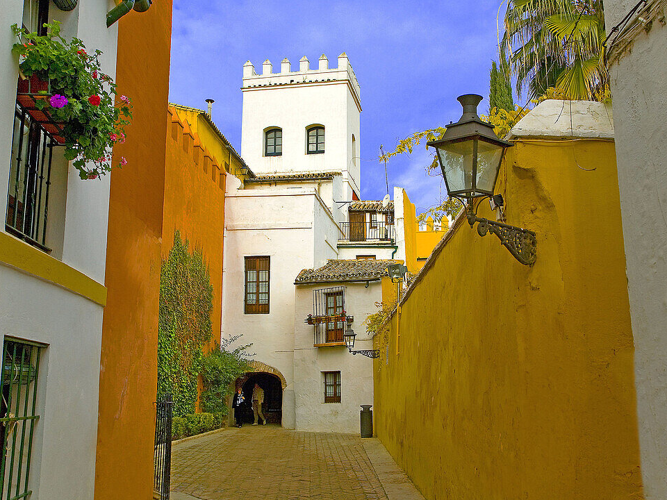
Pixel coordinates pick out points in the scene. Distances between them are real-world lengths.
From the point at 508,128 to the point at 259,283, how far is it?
2046 cm

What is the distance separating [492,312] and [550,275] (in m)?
1.10

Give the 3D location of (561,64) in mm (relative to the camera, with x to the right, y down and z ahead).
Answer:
(2652, -2157, 7880)

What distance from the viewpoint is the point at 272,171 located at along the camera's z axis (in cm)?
3552

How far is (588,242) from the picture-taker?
170 inches

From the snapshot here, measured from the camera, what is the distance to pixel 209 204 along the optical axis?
24265mm

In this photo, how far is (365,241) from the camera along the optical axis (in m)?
34.0

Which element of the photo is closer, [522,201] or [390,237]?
[522,201]

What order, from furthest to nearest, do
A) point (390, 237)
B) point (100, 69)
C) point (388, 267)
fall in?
point (390, 237), point (388, 267), point (100, 69)

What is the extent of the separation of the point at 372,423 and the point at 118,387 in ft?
49.0

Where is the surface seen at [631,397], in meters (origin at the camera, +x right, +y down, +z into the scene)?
(1.75, 0.87, 3.96)

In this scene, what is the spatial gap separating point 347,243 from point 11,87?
2919 cm

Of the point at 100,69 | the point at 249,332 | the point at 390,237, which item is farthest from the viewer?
the point at 390,237

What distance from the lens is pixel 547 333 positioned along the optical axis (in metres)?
4.37

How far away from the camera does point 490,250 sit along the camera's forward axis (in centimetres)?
547

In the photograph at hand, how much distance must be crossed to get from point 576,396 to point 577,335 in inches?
14.6

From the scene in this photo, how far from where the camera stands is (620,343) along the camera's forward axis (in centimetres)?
409

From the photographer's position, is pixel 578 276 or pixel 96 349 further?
pixel 96 349

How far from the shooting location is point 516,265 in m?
4.83

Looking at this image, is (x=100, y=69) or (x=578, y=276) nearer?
(x=578, y=276)

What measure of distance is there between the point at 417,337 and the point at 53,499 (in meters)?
6.35

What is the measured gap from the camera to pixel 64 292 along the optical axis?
4.91 metres

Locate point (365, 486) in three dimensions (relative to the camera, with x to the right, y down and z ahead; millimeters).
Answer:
(509, 3718, 10696)
